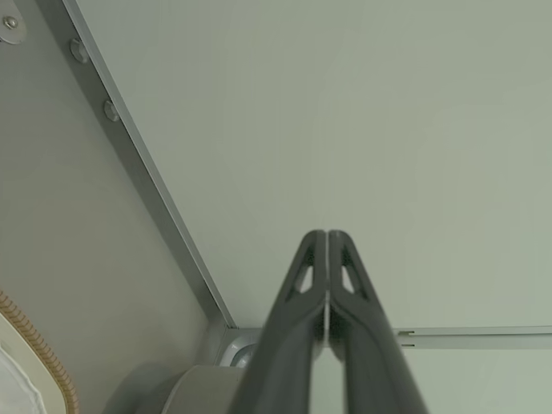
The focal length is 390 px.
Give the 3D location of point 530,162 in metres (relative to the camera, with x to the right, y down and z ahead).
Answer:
(0.381, -0.067, 0.547)

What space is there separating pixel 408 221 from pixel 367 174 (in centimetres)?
11.9

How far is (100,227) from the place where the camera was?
69.2 cm

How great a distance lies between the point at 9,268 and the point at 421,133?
0.596 meters

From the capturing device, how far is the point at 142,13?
1.837 feet

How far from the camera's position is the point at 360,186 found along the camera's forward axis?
642 millimetres

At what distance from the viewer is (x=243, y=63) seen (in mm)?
569

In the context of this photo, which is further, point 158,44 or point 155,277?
point 155,277

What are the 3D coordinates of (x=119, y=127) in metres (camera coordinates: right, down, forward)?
(-0.284, -0.147, 0.752)

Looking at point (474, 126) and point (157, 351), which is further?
point (157, 351)

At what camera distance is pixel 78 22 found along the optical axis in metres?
0.590

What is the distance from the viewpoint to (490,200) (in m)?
0.599

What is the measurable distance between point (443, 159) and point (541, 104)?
0.488 ft

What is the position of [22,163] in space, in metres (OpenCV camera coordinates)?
(-0.346, -0.059, 0.565)

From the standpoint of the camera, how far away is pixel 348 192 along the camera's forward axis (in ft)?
2.147

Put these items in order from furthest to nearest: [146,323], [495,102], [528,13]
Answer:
[146,323] → [495,102] → [528,13]

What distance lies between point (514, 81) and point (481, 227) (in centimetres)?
25.1

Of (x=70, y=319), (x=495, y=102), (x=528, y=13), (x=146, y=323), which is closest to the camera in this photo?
(x=528, y=13)

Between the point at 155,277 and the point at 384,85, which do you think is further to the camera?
the point at 155,277

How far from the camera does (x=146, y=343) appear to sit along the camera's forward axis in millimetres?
765

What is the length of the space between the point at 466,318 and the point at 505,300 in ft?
0.293

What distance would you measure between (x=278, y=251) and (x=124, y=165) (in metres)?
0.330

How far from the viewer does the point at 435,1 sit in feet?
1.523
